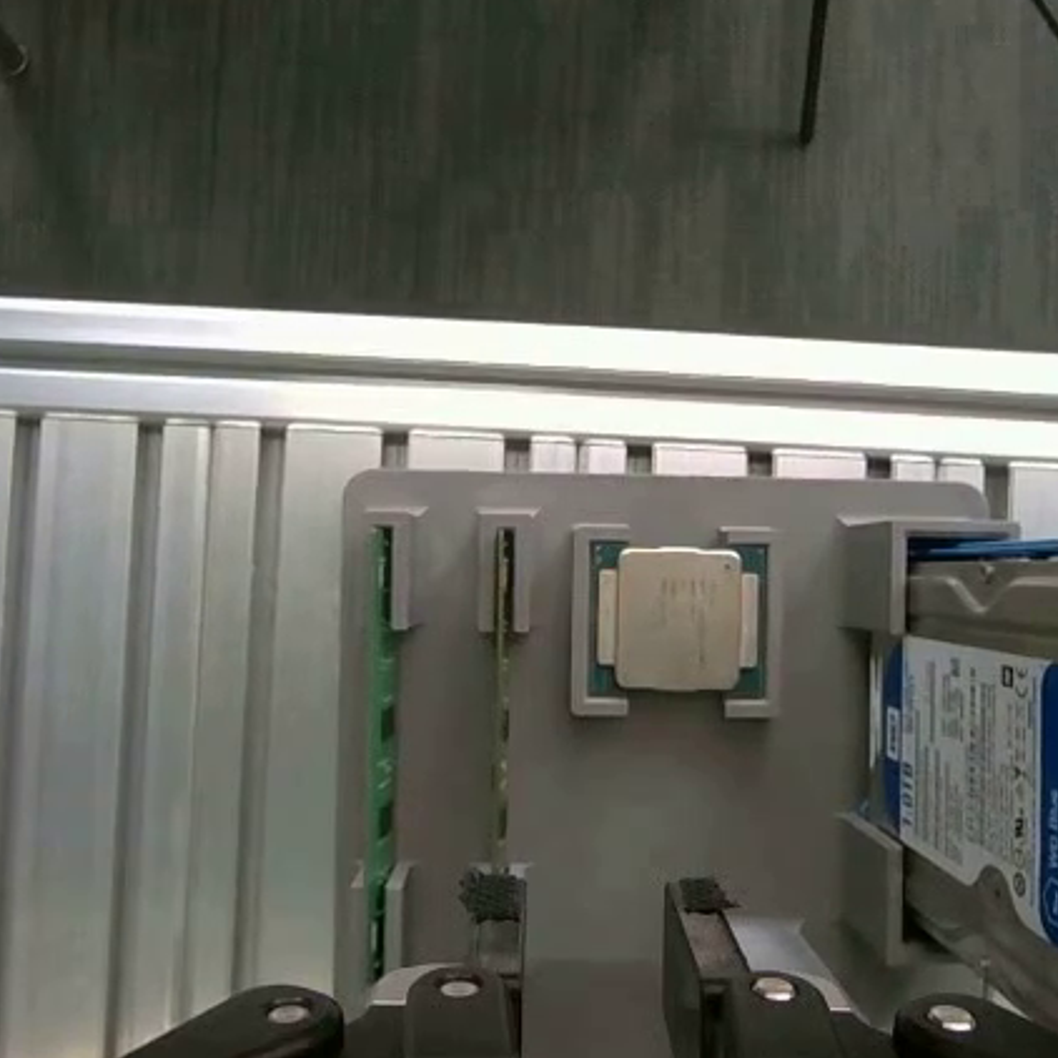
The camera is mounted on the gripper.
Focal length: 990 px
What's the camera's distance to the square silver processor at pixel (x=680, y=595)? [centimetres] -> 30.2 centimetres
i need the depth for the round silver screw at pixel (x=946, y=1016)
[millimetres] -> 96 millimetres
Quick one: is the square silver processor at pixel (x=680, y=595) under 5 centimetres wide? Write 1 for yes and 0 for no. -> 1
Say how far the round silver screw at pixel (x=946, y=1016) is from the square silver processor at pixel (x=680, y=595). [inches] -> 8.2 inches
